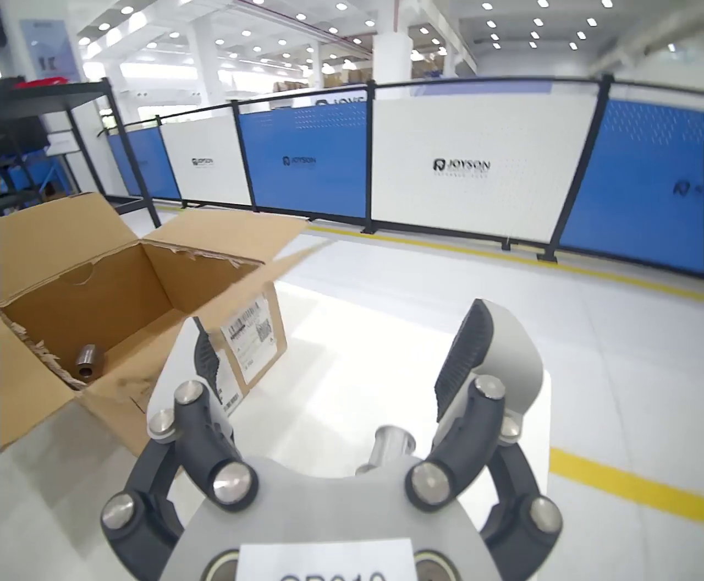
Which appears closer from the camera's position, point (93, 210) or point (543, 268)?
point (93, 210)

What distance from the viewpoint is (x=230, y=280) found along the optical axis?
1.310 feet

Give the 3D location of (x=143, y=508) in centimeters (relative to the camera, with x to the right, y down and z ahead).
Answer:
(-4.9, 5.3, 6.2)

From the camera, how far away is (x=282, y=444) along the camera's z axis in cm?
31.4

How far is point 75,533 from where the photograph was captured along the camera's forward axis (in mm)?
239

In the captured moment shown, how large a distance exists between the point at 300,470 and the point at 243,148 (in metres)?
3.28

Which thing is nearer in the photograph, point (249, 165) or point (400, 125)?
point (400, 125)

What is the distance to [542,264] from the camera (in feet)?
6.25

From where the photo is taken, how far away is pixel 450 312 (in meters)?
1.51

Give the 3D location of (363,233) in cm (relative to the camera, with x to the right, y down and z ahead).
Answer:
(19.0, -55.2, 256.4)

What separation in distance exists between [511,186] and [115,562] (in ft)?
8.26

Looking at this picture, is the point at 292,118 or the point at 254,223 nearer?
the point at 254,223

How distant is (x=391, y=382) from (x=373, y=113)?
239.4cm

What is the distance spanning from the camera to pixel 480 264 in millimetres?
1948

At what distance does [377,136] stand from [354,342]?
228.6 cm

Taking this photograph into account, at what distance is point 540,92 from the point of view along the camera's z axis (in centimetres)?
163.1

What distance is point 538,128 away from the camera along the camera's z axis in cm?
170.8
